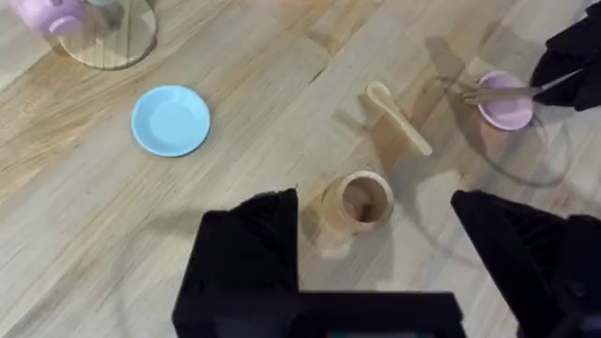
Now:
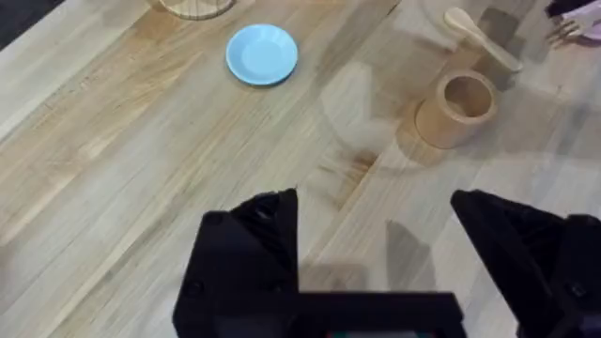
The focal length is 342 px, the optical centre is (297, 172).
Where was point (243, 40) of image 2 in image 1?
[152, 103]
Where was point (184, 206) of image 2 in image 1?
[73, 286]
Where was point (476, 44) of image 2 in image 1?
[393, 122]
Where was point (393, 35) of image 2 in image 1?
[314, 106]
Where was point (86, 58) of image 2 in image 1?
out of view
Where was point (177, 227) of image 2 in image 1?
[63, 310]
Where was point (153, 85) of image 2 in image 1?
[48, 146]
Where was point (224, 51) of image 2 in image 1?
[130, 114]
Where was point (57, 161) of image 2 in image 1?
out of view
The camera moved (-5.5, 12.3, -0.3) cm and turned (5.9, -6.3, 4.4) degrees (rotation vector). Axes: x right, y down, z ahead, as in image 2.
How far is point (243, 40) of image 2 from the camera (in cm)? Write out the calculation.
In image 1: (152, 103)
Lens distortion: small
Without the rotation = (152, 103) rotated by (-5.9, 6.3, -4.4) degrees = (193, 150)
Disparity in y = 150 − 40 = 110 px
Pixels from centre = 150 − 172 = -22 px
Depth = (focal length × move down − pixels from centre × move ahead) / disparity = (342 × 12.3 − (-22) × (-0.3)) / 110 = (4206.6 − 6.6) / 110 = 4200 / 110 = 38.2 cm
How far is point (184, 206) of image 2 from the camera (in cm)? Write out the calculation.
In image 1: (73, 286)
Lens distortion: small
Without the rotation = (73, 286) rotated by (-5.9, 6.3, -4.4) degrees = (126, 333)
Disparity in y = 333 − 206 = 127 px
Pixels from centre = 333 − 172 = 161 px
Depth = (focal length × move down − pixels from centre × move ahead) / disparity = (342 × 12.3 − 161 × (-0.3)) / 127 = (4206.6 − (-48.3)) / 127 = 4254.9 / 127 = 33.5 cm
